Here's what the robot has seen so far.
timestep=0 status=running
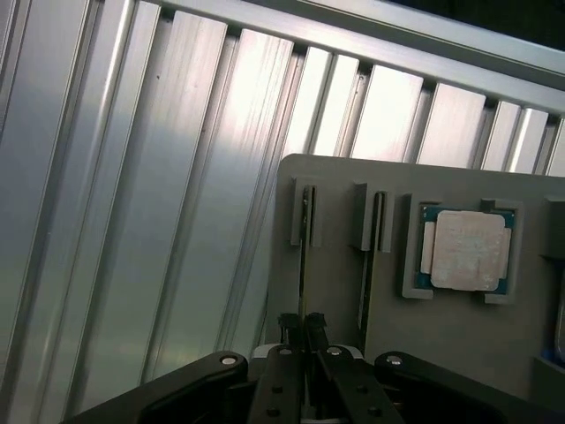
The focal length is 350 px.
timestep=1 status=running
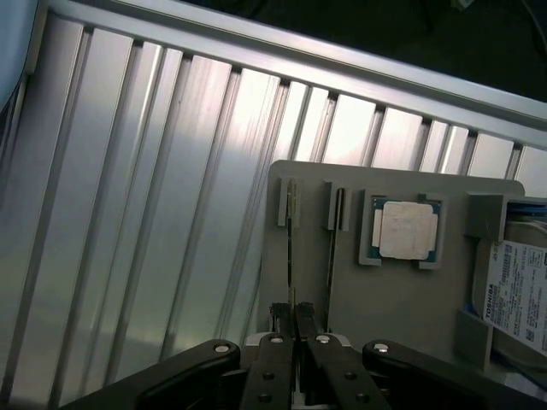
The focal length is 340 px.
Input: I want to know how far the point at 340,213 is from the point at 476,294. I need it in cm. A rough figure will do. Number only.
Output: 13
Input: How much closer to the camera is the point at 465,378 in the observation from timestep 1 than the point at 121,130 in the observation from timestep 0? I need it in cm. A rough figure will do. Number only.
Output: 12
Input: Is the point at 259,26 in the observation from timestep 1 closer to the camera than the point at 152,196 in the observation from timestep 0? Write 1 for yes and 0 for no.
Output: 0
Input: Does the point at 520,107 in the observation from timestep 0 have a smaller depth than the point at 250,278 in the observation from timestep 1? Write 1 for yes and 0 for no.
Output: 1
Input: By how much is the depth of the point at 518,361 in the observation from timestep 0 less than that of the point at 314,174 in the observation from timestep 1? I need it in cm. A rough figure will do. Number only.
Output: 6
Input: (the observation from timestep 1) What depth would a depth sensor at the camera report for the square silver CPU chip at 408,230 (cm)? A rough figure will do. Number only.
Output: 26
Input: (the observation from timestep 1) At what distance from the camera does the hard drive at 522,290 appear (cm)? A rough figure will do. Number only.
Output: 21
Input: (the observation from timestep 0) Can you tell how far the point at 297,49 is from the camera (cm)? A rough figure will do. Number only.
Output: 21
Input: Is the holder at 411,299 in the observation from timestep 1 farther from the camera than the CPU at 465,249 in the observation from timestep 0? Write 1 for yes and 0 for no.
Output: 1
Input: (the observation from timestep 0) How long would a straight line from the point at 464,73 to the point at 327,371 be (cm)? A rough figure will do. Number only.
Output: 20
